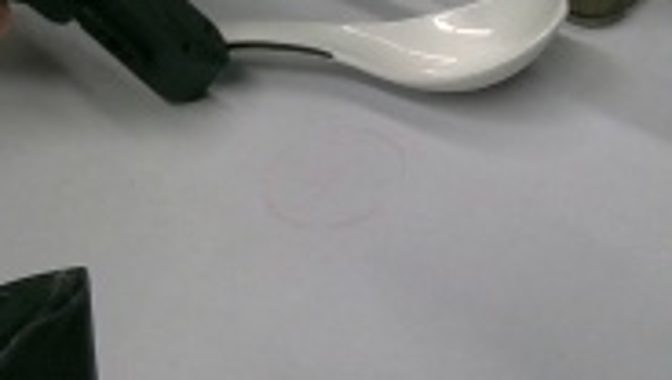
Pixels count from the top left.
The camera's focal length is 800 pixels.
If I'm looking through this camera, how far away is the point at (169, 52)? Tell me briefly.

Roughly 24.2 centimeters.

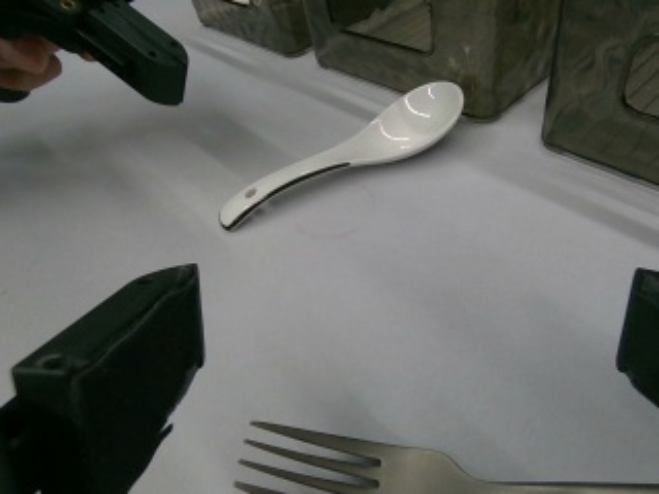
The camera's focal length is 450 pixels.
If I'm looking through this camera, how far away is the fork seen at (361, 468)? Tell me briefly.

Roughly 13.4 centimeters.

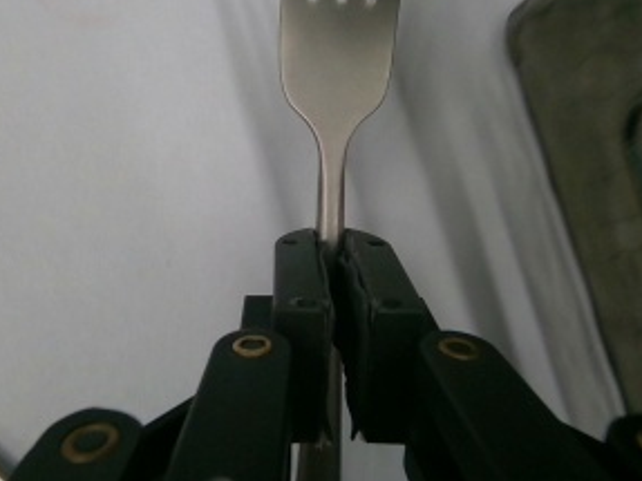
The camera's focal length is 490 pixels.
If I'm looking through this camera, how far away is the point at (36, 83)? Tell me briefly.

Roughly 11.6 centimeters.

